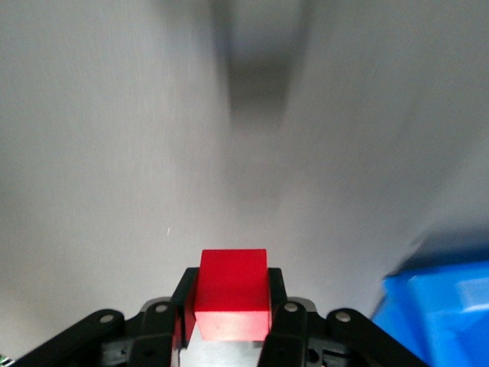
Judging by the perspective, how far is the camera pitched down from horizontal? 45 deg
